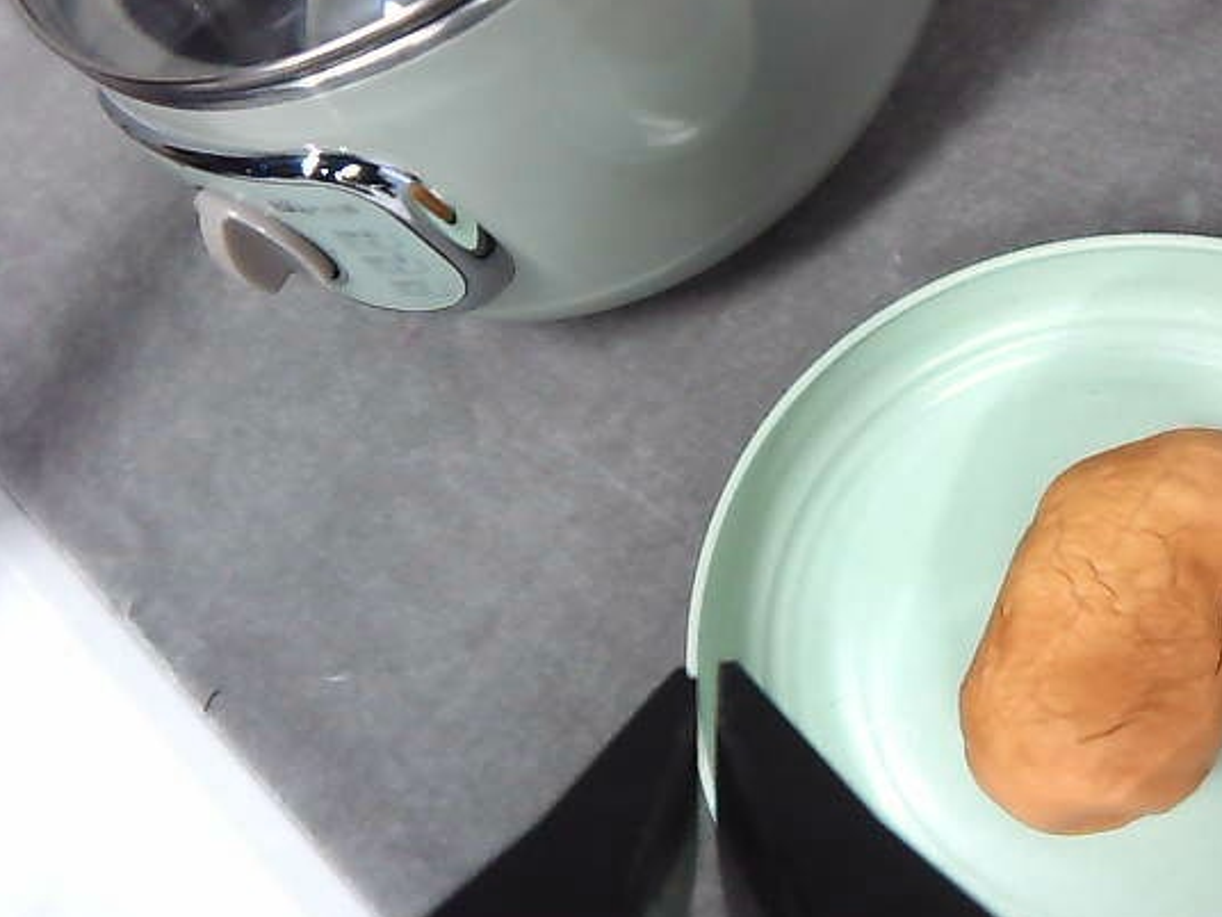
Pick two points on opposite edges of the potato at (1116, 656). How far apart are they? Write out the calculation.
Actual span ≈ 8.8 cm
Edge pixels: (1044, 828), (1212, 429)
Span in pixels = sqrt((1212 - 1044)^2 + (828 - 429)^2) = 433 px
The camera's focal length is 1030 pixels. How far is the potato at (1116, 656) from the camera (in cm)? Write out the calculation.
Distance from the camera = focal length * actual span / span in pixels = 1030 * 8.8 / 433 = 20.9 cm
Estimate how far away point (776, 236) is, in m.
0.322
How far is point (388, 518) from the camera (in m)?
0.346
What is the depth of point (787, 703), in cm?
27.2
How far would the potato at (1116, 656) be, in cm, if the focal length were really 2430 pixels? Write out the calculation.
Distance from the camera = focal length * actual span / span in pixels = 2430 * 8.8 / 433 = 49.4 cm
